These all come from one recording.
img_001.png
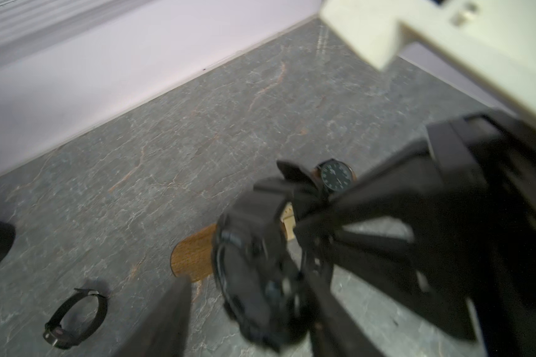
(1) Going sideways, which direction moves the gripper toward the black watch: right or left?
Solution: Left.
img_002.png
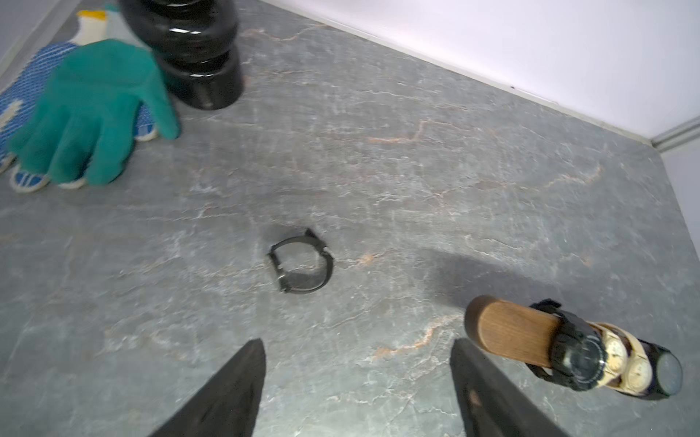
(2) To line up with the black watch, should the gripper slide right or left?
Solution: Right.
